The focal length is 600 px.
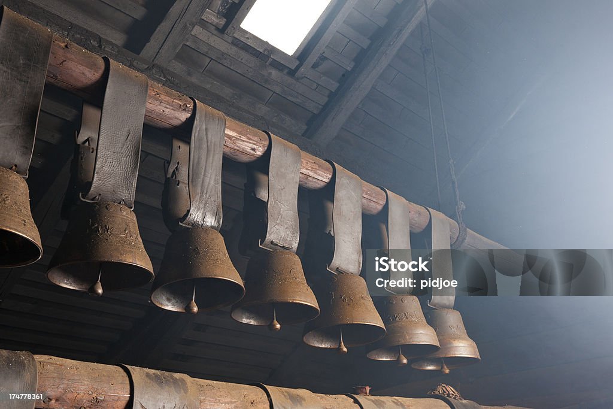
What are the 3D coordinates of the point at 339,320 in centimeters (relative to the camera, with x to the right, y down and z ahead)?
(12, 44, 229)

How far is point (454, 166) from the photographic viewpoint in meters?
4.72

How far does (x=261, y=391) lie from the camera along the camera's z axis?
6.66 feet

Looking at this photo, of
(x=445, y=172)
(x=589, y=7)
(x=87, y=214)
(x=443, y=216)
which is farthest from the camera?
(x=445, y=172)

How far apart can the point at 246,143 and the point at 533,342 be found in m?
2.98

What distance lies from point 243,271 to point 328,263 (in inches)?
93.5

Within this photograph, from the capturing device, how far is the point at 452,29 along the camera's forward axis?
13.4ft

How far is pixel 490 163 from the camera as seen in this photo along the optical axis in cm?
472

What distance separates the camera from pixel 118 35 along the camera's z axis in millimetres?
3266

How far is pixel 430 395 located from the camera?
2908 millimetres

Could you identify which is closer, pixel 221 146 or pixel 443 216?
pixel 221 146

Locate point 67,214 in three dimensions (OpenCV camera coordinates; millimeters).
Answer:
(-752, 32, 1896)

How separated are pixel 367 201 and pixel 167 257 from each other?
3.69 ft

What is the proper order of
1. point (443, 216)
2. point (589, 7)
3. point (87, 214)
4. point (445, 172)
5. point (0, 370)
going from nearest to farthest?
point (0, 370) → point (87, 214) → point (443, 216) → point (589, 7) → point (445, 172)

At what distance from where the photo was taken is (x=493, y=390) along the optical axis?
4516mm

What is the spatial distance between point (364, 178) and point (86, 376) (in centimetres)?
296

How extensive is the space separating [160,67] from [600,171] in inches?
124

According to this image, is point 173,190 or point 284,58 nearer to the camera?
point 173,190

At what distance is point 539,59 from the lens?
4.36 metres

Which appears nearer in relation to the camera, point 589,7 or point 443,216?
point 443,216

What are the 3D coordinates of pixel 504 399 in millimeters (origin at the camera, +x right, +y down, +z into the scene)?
(1467, 1447, 4457)

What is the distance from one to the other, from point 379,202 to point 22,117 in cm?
164

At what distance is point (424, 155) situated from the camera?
4.61 m
